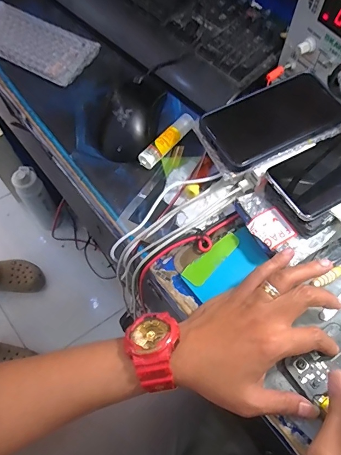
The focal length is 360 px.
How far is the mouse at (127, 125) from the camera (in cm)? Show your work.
Opposite edges: (140, 76), (115, 162)
True size: about 10.8 cm
Size in pixels = sqrt((140 - 115)^2 + (162 - 76)^2) = 90 px
Depth = focal length * true size / size in pixels = 360 * 10.8 / 90 = 43.2 cm
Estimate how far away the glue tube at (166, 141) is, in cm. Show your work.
Opposite edges: (141, 165), (191, 116)
True size: about 8.6 cm
Size in pixels = sqrt((191 - 141)^2 + (165 - 116)^2) = 70 px
Depth = focal length * true size / size in pixels = 360 * 8.6 / 70 = 44.2 cm
